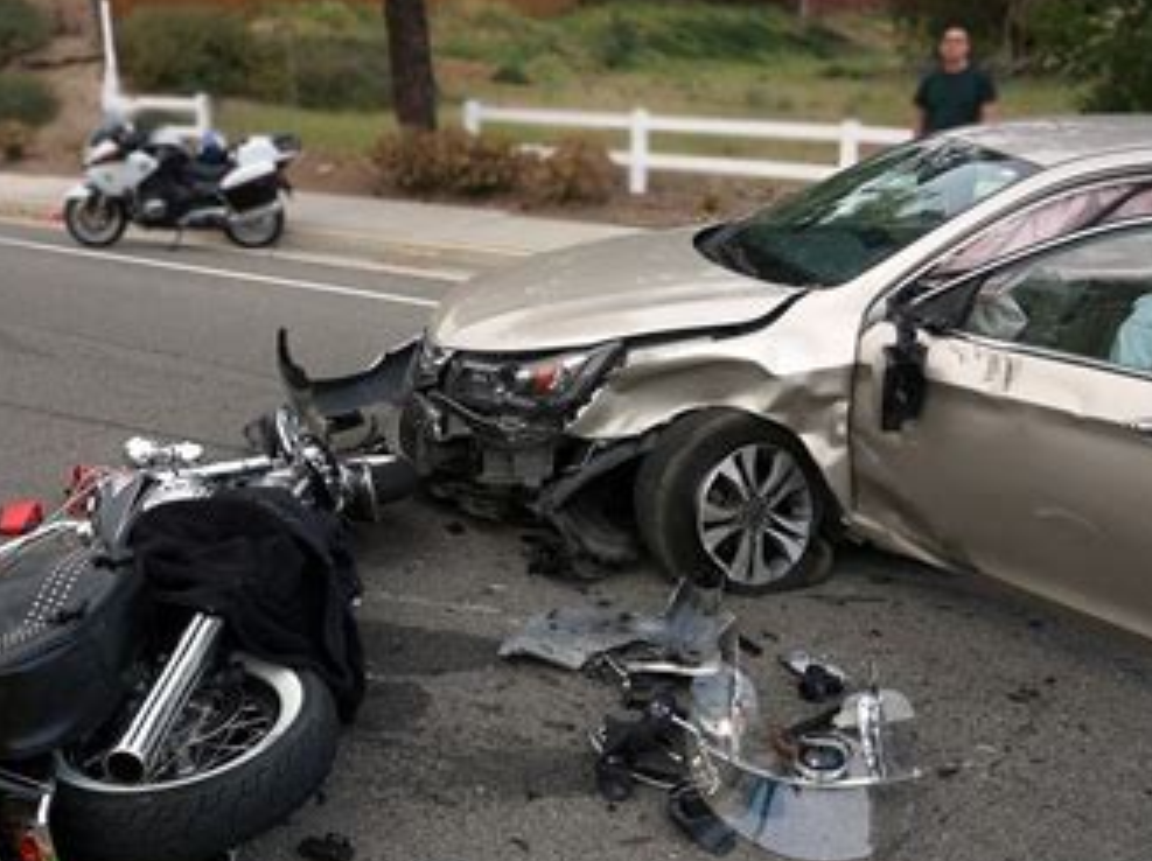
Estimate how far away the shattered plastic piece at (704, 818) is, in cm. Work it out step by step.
Opposite edges: (669, 791), (726, 854)
Actual size: about 21.8 cm
Size in the image = sqrt((726 - 669)^2 + (854 - 791)^2) = 85 px
Focal length: about 1490 px
Depth = focal length * actual size / size in the image = 1490 * 21.8 / 85 = 382.1 cm
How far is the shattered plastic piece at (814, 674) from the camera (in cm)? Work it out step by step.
Opposite edges: (779, 656), (847, 693)
Actual size: about 23.4 cm
Size in the image = sqrt((847 - 779)^2 + (693 - 656)^2) = 77 px
Depth = focal length * actual size / size in the image = 1490 * 23.4 / 77 = 452.8 cm
